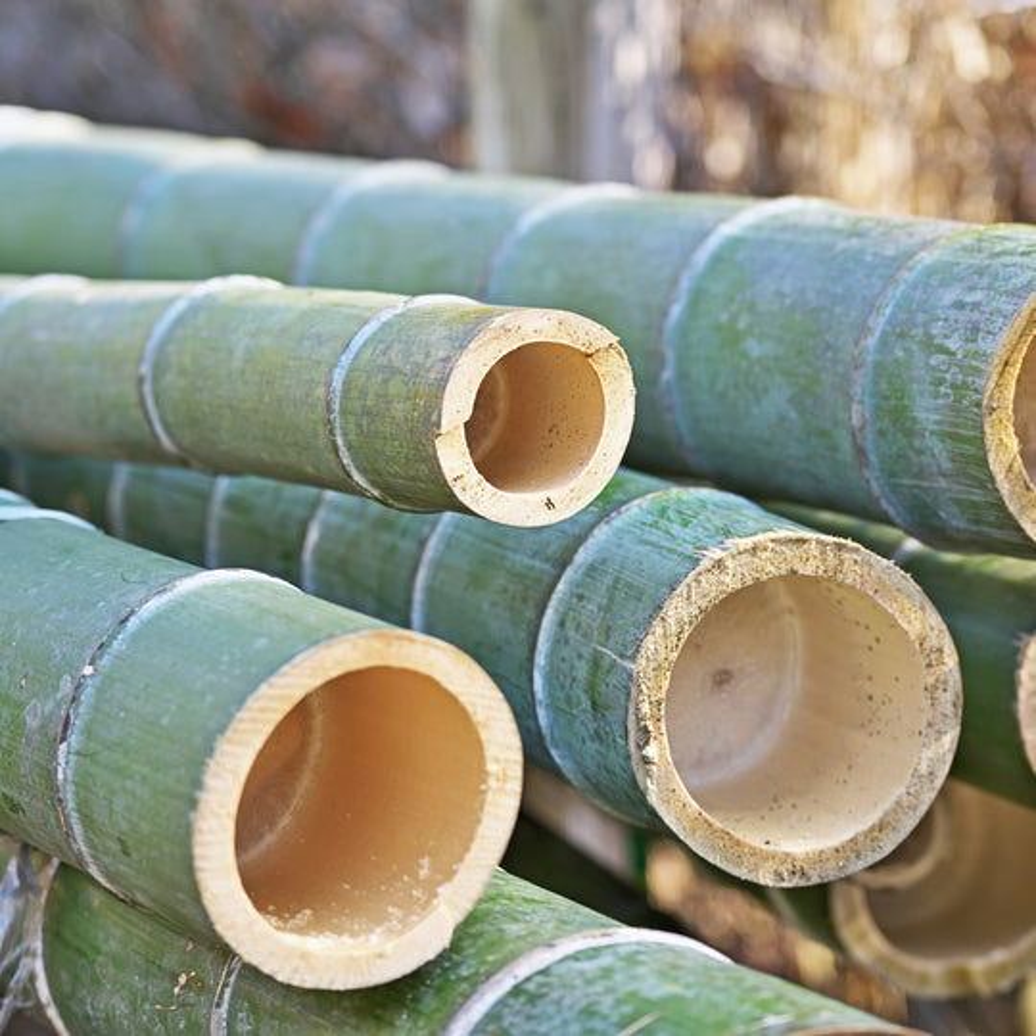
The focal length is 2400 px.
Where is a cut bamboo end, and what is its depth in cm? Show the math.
Position in the image: (355, 810)
Edge pixels: (263, 967), (455, 649)
Apparent size = √((455 - 263)² + (967 - 649)²) = 371 px
Real size ≈ 11.0 cm
Distance = focal length × real size / apparent size = 2400 × 11.0 / 371 = 71.2 cm
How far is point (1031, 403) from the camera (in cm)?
83.8
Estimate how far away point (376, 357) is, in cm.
73.1
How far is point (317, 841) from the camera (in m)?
0.747
